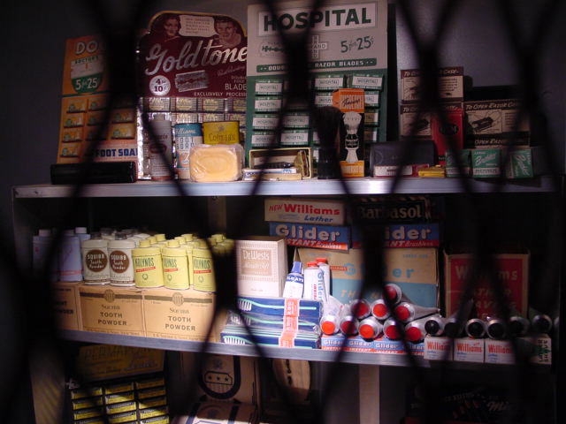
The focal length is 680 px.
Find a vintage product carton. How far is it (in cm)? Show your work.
Pixel: (393, 268)
Edge pixels: (303, 265), (438, 277)
Span in the image = √((438 − 303)² + (277 − 265)²) = 136 px
True span ≈ 23.2 cm
Depth = focal length × true span / span in the image = 680 × 23.2 / 136 = 116.0 cm
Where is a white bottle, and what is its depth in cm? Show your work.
Pixel: (161, 148)
Edge pixels: (160, 180), (161, 113)
Span in the image = √((161 − 160)² + (180 − 113)²) = 67 px
True span ≈ 12.4 cm
Depth = focal length × true span / span in the image = 680 × 12.4 / 67 = 125.9 cm
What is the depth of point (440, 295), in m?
1.158
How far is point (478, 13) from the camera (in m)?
1.239
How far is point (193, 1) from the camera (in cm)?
135.7
